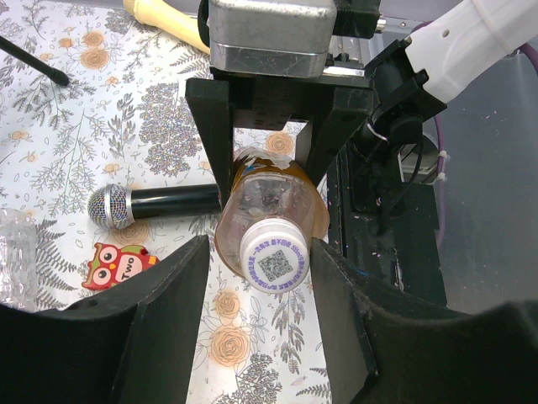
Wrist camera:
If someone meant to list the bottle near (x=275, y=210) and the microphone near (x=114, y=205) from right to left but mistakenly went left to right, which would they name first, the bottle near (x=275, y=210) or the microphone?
the microphone
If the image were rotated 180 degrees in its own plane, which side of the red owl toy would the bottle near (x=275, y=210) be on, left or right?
left
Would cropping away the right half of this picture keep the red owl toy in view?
yes
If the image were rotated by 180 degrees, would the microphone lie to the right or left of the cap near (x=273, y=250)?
right
